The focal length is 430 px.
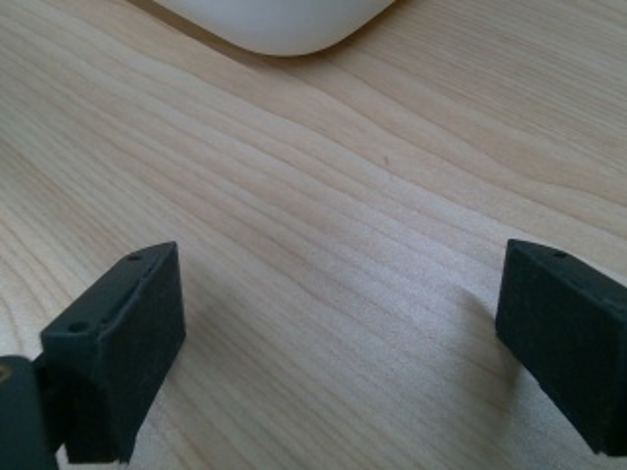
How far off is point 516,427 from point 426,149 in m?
0.08

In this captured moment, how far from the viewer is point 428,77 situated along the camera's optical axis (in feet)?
0.48

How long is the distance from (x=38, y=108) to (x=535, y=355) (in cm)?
15.5

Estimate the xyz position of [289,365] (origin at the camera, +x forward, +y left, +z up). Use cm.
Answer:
(9.7, 0.6, -3.0)

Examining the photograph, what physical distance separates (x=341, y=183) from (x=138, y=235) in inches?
2.28

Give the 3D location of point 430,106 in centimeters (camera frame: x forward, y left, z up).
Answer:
(13.9, -3.8, 4.2)

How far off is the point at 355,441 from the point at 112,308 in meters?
0.06

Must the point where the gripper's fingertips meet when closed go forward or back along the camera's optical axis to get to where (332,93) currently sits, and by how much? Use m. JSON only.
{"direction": "forward", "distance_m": 0.029}

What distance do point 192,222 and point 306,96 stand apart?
5.8cm

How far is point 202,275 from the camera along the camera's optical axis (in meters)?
0.11

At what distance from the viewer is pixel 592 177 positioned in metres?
0.13

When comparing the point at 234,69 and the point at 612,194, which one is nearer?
the point at 612,194

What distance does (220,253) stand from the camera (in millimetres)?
111

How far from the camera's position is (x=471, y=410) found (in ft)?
0.31

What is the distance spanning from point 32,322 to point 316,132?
0.303 feet

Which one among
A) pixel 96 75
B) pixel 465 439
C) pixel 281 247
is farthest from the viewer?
pixel 96 75

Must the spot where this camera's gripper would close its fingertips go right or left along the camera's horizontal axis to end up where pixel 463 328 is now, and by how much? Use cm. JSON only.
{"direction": "right", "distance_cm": 2.9}

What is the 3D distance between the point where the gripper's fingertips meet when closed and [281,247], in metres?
0.02

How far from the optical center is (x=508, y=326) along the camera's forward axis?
9.3 centimetres

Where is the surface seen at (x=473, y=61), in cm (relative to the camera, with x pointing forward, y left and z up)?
(15.1, -5.6, 6.1)

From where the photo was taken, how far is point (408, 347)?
0.327 ft

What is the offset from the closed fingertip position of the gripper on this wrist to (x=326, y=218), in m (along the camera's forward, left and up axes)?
(0.004, 0.003, 0.013)

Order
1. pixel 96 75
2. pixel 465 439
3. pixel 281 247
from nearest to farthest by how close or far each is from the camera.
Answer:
pixel 465 439, pixel 281 247, pixel 96 75

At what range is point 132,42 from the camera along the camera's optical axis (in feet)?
0.50

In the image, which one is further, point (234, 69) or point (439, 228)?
point (234, 69)

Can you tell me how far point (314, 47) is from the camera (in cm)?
13.6
